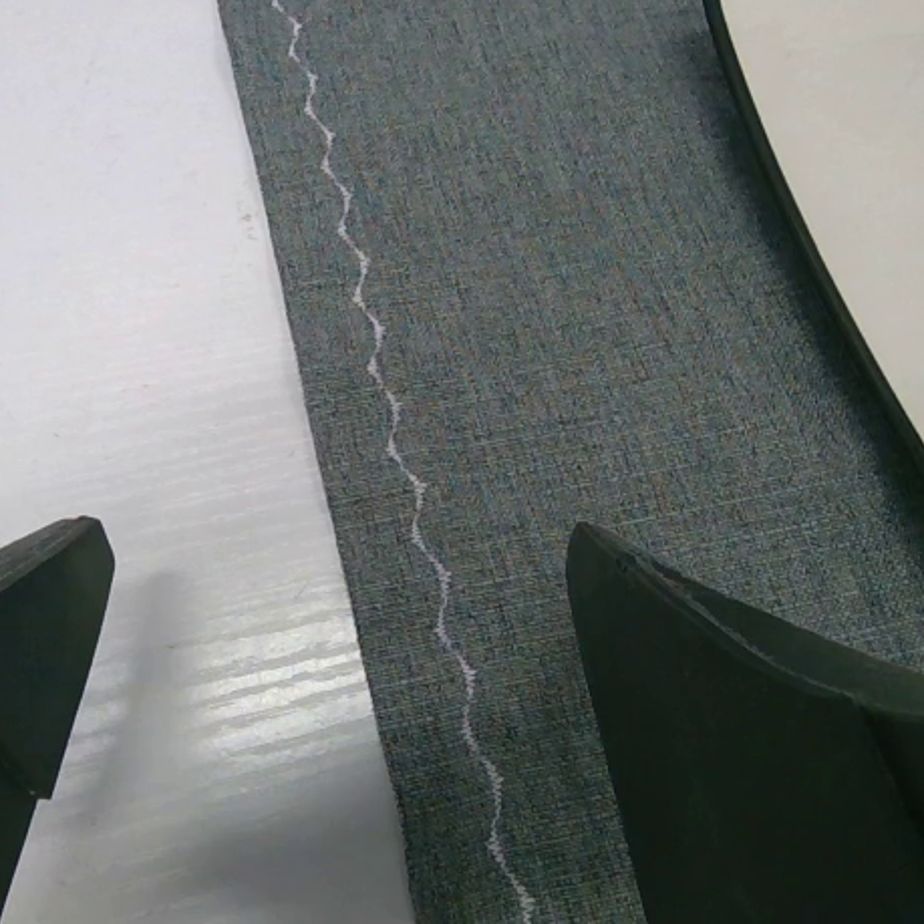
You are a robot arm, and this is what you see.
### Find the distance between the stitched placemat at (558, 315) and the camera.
20 centimetres

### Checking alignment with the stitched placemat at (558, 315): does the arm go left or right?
right

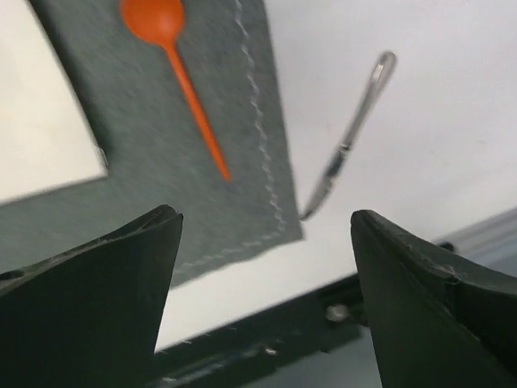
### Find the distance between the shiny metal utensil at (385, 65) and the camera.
32 centimetres

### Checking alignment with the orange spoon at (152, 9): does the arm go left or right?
left

